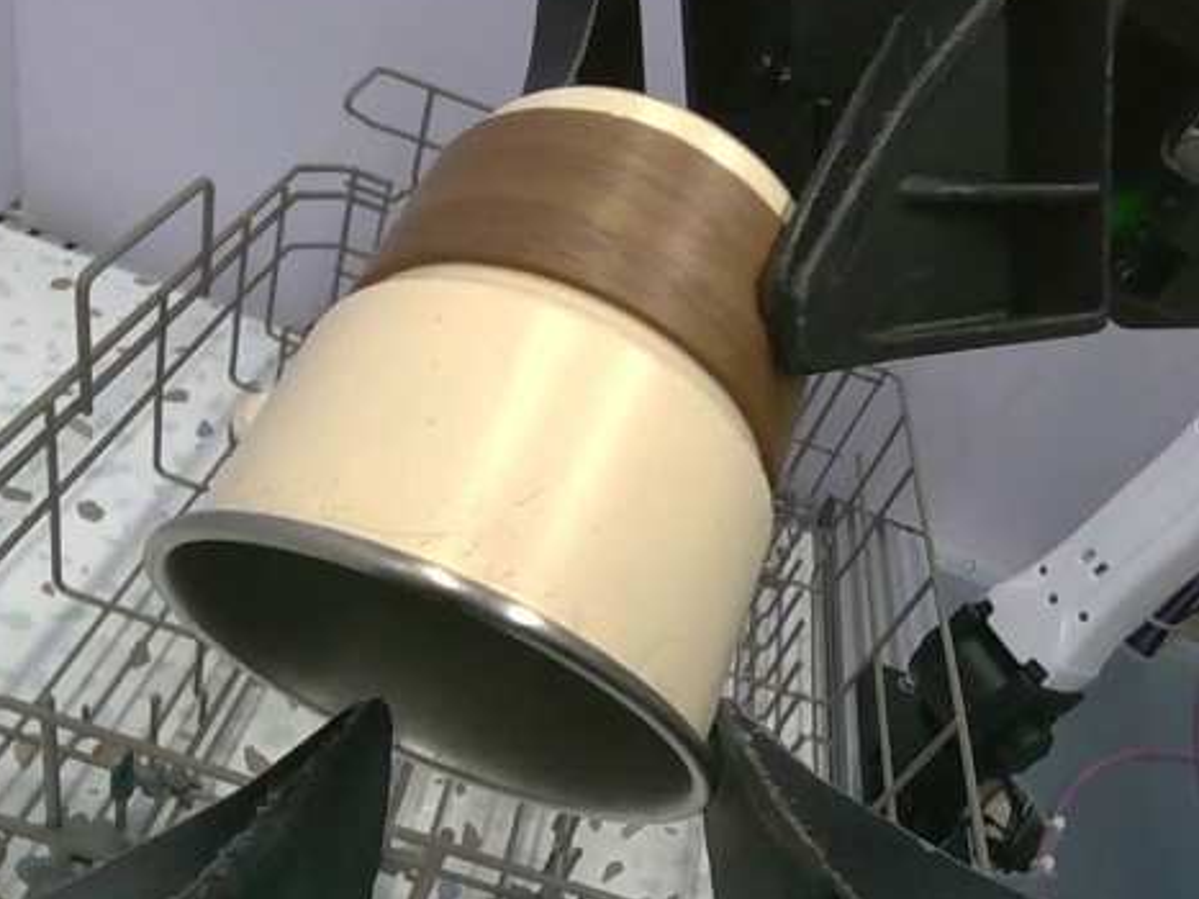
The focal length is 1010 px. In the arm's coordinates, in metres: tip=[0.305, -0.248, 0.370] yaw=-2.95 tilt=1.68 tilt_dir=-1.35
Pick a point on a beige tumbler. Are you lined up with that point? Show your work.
Beige tumbler: at (491, 512)
Going straight down, the gripper lands at: (546, 712)
Gap right in the picture ≈ -0.018 m
Gap up in the picture ≈ -0.014 m (measured in the arm's xy plane; from this camera angle, the point appears above the landing spot)
Picture right, in the arm's axes = (cos(yaw), sin(yaw)) = (cos(-2.95), sin(-2.95)) = (-0.982, -0.190)
Picture up, in the arm's axes = (-sin(yaw), cos(yaw)) = (0.190, -0.982)
Move = gap right · picture right + gap up · picture up = -0.018 · (-0.982, -0.190) + (-0.014) · (0.190, -0.982) = (0.015, 0.017) m
Goal = tip + move = (0.305, -0.248) + (0.015, 0.017) = (0.320, -0.231) m
Length of the move = √(0.015² + 0.017²) = 0.023 m
Lined up (within 0.02 m)? 0.023 ≥ 0.02, so no
